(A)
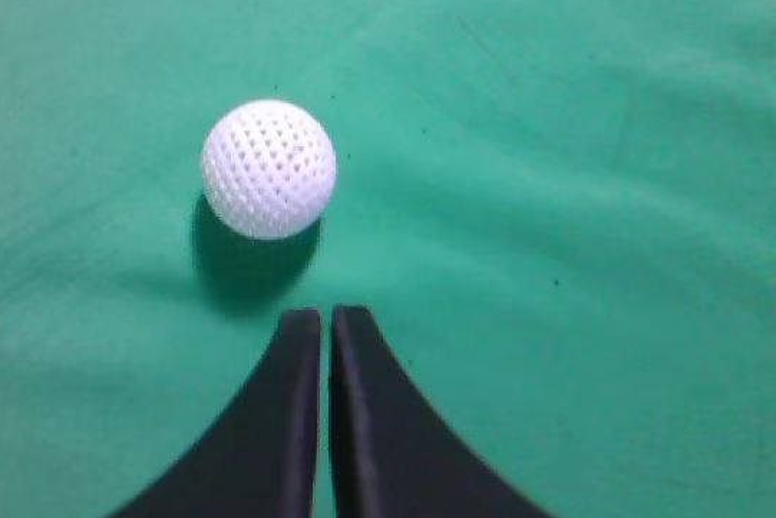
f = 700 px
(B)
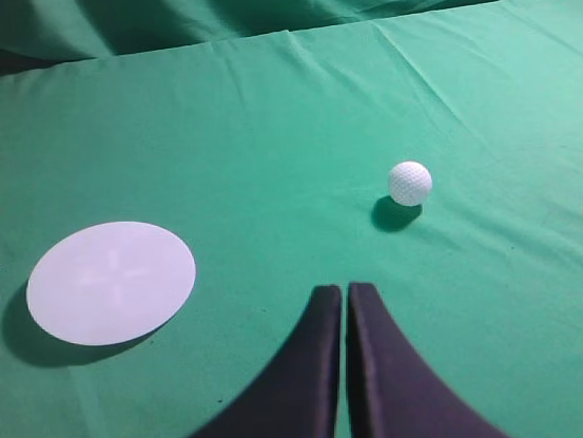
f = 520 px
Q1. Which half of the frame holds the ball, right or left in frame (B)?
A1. Right

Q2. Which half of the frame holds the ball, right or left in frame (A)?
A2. Left

